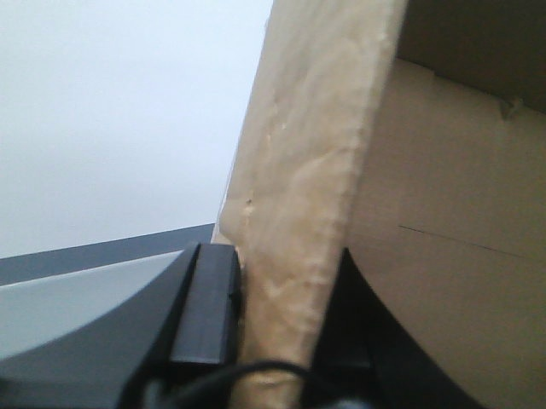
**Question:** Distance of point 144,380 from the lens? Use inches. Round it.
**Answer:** approximately 2 inches

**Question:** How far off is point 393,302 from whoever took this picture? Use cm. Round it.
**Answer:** approximately 34 centimeters

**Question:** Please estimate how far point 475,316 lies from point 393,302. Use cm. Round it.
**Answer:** approximately 7 centimeters

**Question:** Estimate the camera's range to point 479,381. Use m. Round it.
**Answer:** approximately 0.35 meters

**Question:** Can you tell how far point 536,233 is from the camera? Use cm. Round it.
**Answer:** approximately 38 centimeters

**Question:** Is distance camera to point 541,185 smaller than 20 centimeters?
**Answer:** no

